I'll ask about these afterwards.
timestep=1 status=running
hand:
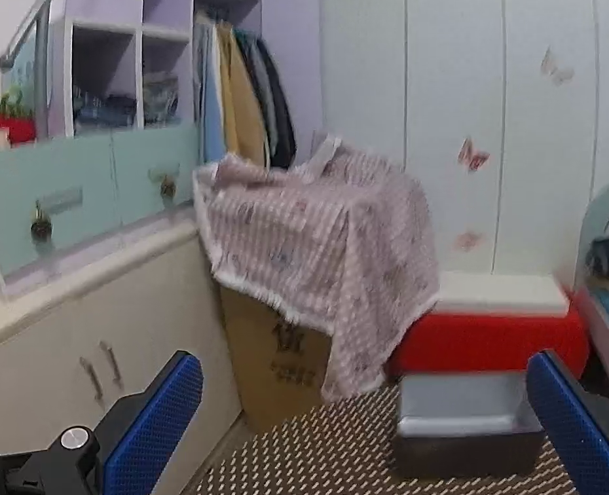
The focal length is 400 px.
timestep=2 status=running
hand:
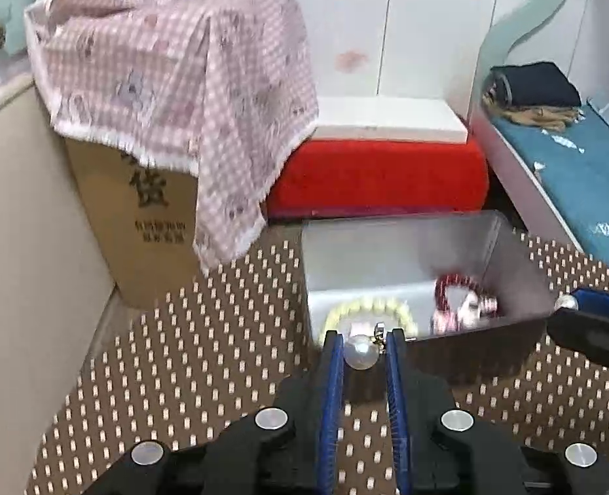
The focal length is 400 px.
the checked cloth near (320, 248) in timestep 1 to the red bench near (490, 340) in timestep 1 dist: 2.6 feet
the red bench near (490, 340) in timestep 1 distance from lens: 4.4 feet
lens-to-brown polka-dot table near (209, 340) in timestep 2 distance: 0.9 feet
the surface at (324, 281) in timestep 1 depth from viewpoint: 3.3 feet
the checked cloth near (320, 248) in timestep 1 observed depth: 3.2 feet
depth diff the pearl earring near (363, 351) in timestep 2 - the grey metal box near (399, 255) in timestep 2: -0.5 feet
